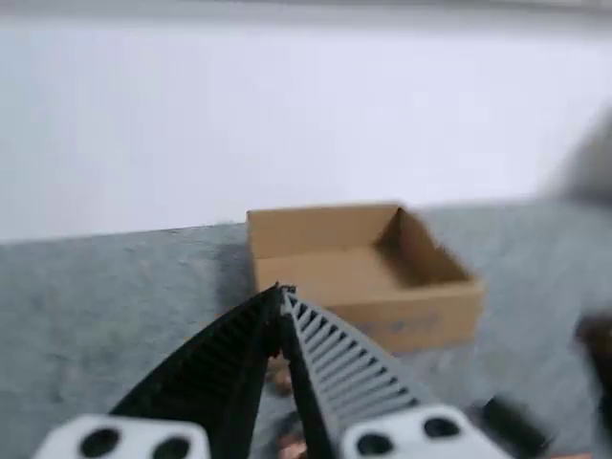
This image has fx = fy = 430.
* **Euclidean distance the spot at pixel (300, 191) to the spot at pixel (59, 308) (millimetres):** 256
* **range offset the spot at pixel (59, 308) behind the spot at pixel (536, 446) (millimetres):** 119
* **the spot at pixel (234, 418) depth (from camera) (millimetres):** 82
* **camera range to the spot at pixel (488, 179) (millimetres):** 531
